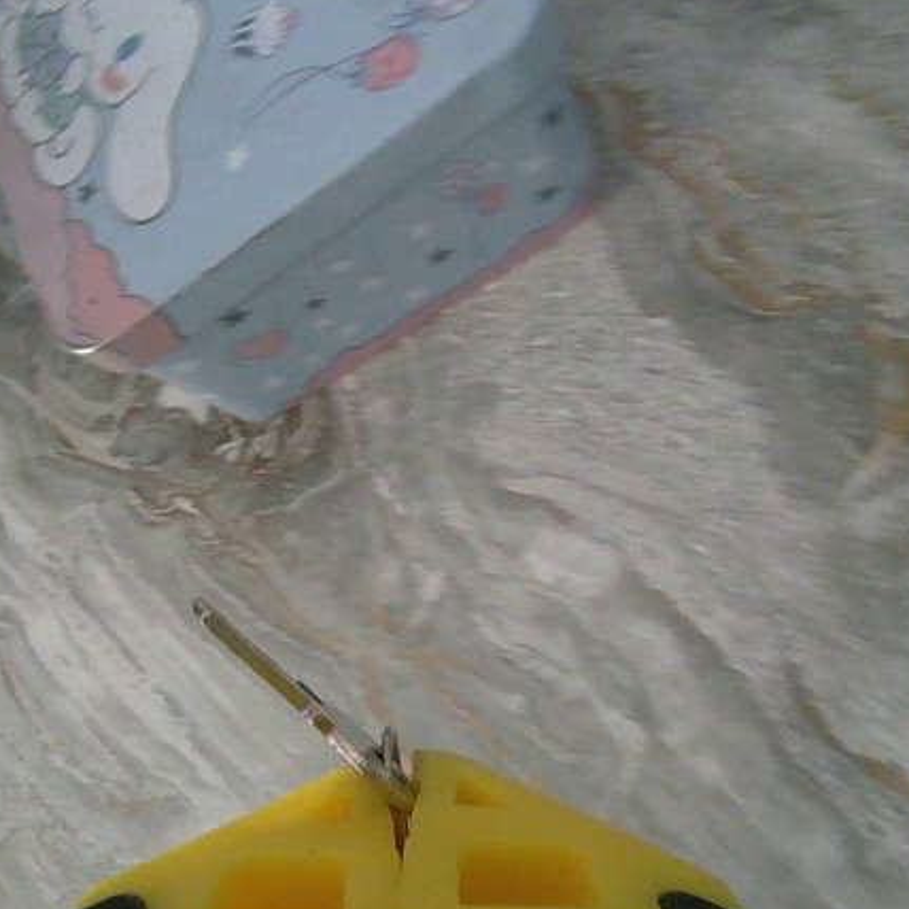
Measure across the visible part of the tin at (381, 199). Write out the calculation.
Real size ≈ 14.8 cm
Edge pixels: (5, 199), (591, 199)
Apparent size = 591 - 5 = 586 px
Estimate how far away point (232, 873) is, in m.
0.070
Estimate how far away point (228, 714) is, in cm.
23.7
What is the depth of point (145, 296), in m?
0.178
